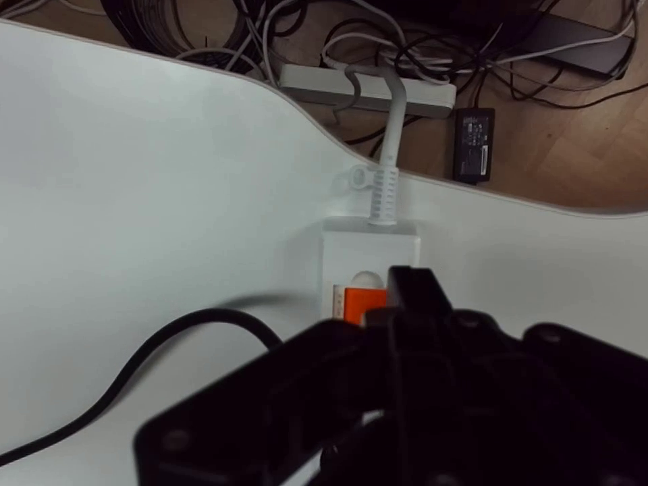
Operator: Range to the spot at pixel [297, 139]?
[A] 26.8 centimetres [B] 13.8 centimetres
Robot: [A] 26.8 centimetres
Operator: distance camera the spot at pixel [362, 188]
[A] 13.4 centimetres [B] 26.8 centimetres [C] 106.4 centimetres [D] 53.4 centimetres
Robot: [B] 26.8 centimetres
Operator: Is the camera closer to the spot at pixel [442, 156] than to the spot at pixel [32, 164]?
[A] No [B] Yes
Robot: [A] No
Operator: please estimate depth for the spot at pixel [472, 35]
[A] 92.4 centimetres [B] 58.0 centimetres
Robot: [A] 92.4 centimetres
